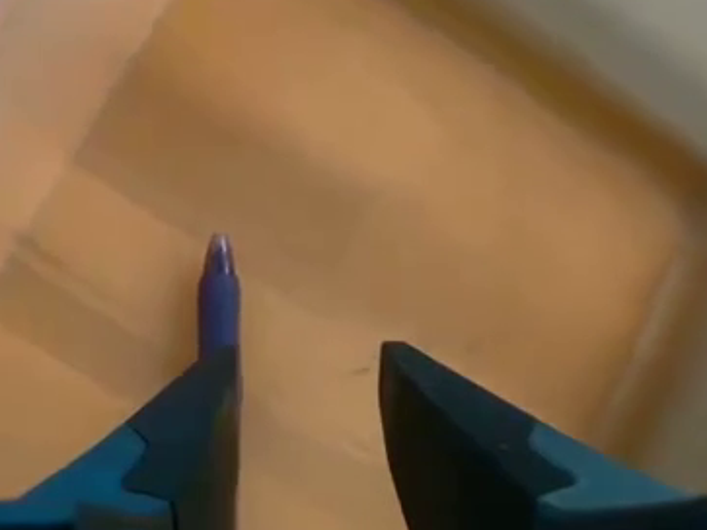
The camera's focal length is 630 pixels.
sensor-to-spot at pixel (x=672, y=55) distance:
16.9 cm.
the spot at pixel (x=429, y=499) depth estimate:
8.7 cm.
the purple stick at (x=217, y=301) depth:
15.8 cm.
